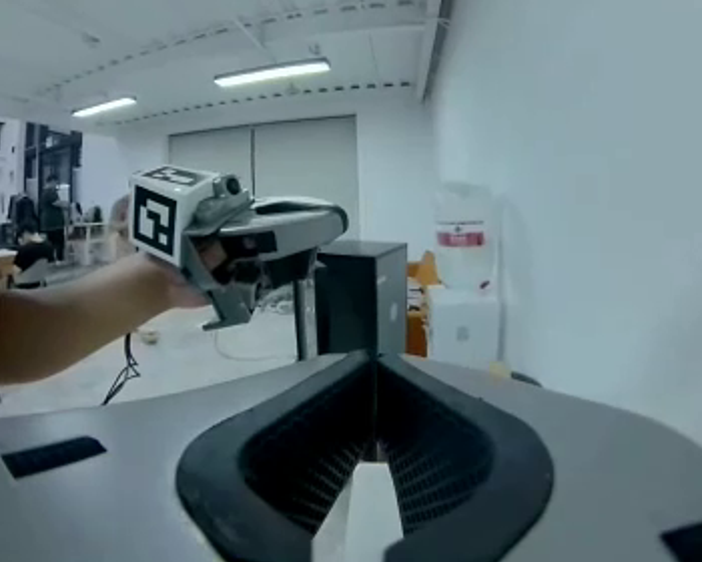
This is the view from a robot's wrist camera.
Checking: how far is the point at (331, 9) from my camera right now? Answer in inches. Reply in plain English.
Measured from the camera, the point at (331, 9) is 71.1 inches away.

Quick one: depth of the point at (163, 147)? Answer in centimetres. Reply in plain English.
The estimated depth of the point at (163, 147) from the camera is 401.2 centimetres.

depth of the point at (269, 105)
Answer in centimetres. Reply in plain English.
The point at (269, 105) appears at a camera distance of 362.2 centimetres.

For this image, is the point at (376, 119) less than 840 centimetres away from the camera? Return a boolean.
true

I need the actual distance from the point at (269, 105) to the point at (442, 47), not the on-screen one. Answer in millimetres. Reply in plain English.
In the real scene, the point at (269, 105) and the point at (442, 47) are separated by 2470 millimetres, point to point.

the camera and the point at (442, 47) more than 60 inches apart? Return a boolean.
true

